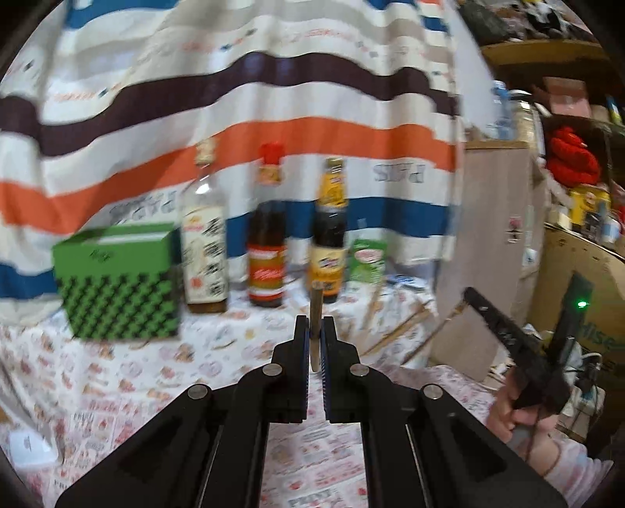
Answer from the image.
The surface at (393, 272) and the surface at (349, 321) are twenty-one centimetres apart.
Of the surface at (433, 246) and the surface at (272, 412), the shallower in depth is the surface at (272, 412).
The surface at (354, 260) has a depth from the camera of forty-five centimetres.
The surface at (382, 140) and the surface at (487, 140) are twenty-three centimetres apart.
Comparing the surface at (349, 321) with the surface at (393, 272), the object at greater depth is the surface at (393, 272).
